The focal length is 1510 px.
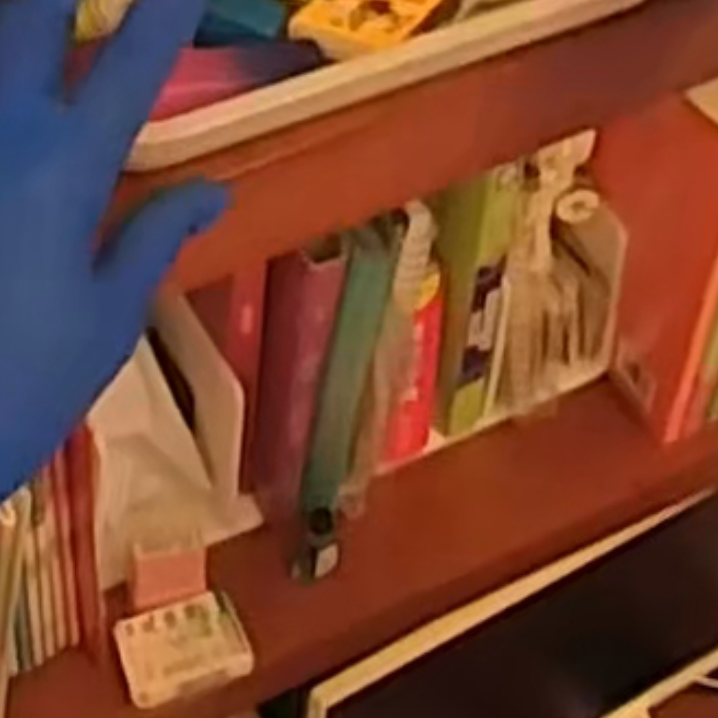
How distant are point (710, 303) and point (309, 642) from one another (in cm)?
25.6

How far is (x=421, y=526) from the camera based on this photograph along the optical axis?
824mm

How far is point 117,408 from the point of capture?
696 mm

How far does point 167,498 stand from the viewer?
75.7 cm

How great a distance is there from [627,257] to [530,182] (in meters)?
0.084

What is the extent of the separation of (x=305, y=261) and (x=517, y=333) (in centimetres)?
16.9

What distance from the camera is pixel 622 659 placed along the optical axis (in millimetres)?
1340

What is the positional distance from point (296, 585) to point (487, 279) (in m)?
0.189

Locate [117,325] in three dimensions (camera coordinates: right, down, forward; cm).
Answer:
(-6.2, -0.9, 38.9)

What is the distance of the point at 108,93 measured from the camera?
0.376 m

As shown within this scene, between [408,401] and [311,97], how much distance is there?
0.341 m

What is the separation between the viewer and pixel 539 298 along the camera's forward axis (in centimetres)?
78.3

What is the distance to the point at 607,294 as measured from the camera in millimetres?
820

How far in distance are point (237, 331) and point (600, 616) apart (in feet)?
2.482

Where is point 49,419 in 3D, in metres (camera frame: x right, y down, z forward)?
(-0.078, 0.015, 0.377)

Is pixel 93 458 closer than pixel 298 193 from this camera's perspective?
No

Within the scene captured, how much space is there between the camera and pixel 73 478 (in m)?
0.660

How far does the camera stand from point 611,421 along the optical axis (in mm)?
859

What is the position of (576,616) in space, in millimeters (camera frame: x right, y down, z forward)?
(192, 228, 1350)
